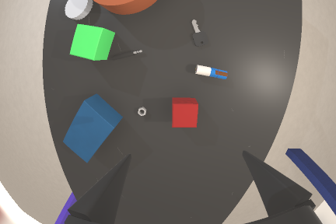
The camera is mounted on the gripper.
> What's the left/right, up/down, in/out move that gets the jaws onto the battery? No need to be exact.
It needs 0.04 m to the right, 0.06 m up and 0.13 m forward.
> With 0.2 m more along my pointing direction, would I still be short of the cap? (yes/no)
No.
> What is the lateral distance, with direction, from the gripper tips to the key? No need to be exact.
Roughly 0.03 m to the right.
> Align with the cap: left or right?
Left for the cap.
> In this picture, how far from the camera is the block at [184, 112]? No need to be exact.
The block at [184, 112] sits about 0.21 m away.
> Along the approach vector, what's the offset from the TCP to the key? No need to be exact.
Roughly 0.14 m ahead of the tips.
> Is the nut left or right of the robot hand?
Confirmed: left.
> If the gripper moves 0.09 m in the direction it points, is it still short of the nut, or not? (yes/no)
Yes.
